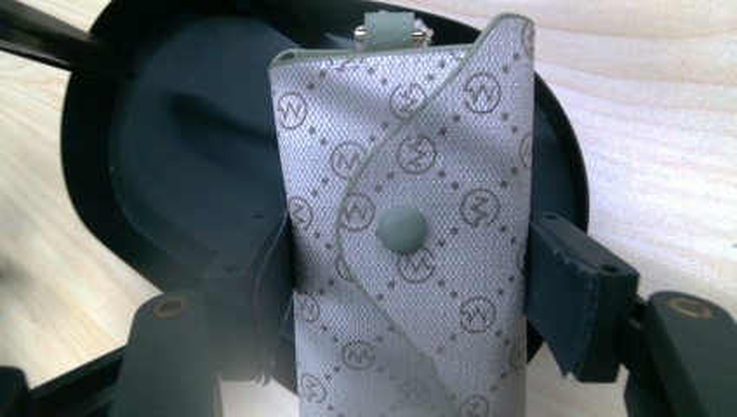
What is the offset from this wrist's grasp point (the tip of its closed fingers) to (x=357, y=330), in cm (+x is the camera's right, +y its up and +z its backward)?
(-1.1, -2.1, 2.9)

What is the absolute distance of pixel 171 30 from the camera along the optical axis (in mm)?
233

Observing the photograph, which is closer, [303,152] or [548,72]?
[303,152]

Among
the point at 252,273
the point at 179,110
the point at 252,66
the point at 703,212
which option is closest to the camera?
the point at 252,273

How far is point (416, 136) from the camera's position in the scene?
0.07 meters

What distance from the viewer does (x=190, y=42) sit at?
22.7 cm

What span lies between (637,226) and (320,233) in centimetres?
11.1

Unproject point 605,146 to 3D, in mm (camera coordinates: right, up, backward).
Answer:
(84, 22, -132)

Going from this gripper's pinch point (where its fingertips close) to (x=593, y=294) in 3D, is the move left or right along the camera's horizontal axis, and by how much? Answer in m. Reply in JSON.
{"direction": "right", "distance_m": 0.031}

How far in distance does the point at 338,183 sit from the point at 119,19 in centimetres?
23.5

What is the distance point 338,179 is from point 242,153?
0.464 ft

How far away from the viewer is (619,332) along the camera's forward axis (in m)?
0.07

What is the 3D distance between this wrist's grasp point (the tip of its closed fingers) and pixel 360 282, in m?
0.03

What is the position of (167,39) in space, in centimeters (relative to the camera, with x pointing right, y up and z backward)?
(-12.6, 10.6, -23.5)

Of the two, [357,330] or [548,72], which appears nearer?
[357,330]

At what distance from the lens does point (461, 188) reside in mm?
75

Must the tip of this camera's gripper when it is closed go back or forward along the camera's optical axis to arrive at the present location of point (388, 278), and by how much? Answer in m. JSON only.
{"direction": "back", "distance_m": 0.032}

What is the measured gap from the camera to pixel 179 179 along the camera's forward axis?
0.23m

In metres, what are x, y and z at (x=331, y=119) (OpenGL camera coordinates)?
(-0.007, 0.018, -0.076)

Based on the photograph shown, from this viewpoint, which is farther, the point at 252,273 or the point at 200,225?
the point at 200,225

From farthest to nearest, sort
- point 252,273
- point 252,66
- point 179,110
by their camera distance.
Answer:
1. point 179,110
2. point 252,66
3. point 252,273

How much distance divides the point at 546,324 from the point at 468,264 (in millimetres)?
21

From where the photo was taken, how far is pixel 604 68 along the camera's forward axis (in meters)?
0.13

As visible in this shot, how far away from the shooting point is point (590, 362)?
6.9 cm

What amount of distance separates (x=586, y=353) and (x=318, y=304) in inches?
2.11

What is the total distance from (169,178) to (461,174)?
0.685ft

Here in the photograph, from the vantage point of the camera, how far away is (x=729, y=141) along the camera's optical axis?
0.12 m
